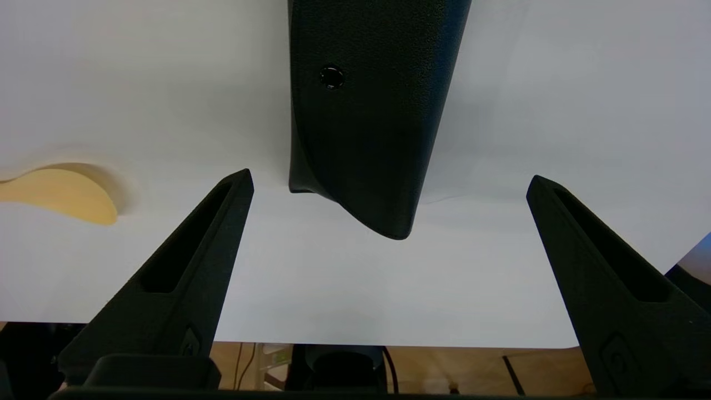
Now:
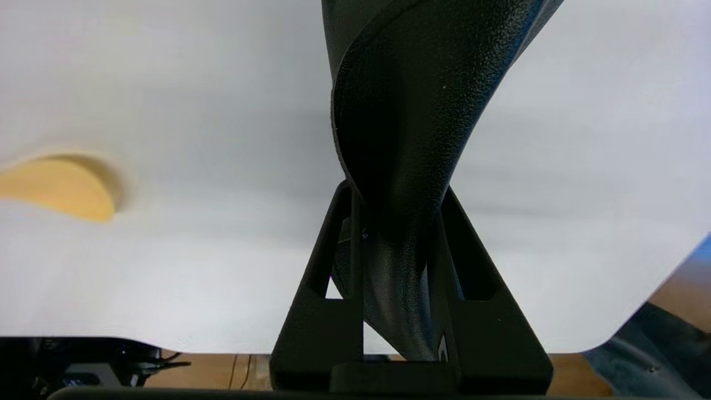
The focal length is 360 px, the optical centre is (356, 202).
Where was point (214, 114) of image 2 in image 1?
[204, 124]
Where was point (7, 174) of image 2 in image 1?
[11, 181]
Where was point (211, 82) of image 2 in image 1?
[200, 94]
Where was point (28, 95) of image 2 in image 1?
[25, 109]
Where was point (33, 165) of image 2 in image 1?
[35, 173]
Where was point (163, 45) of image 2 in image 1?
[151, 60]
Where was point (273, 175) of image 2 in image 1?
[265, 181]
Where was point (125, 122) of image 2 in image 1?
[119, 132]
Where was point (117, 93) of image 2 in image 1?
[110, 105]
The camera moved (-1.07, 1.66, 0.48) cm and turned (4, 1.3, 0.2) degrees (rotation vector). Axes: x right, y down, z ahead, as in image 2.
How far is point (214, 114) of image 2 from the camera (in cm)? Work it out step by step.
In image 1: (204, 124)
Lens distortion: small
Corrected for the turn = (204, 124) rotated by (-4, -1.3, -0.2) degrees = (196, 150)
Shift in y = 150 − 114 = 36 px
Pixels from centre = 150 − 202 = -52 px
Depth = (focal length × move down − pixels from centre × move ahead) ÷ shift = (360 × 1.66 − (-52) × 0.48) ÷ 36 = (597.6 − (-24.96)) ÷ 36 = 622.56 ÷ 36 = 17.3 cm
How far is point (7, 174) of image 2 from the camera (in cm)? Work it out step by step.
In image 1: (11, 181)
Lens distortion: small
Corrected for the turn = (11, 181) rotated by (-4, -1.3, -0.2) degrees = (-4, 207)
Shift in y = 207 − 174 = 33 px
Pixels from centre = 207 − 202 = 5 px
Depth = (focal length × move down − pixels from centre × move ahead) ÷ shift = (360 × 1.66 − 5 × 0.48) ÷ 33 = (597.6 − 2.4) ÷ 33 = 595.2 ÷ 33 = 18.0 cm
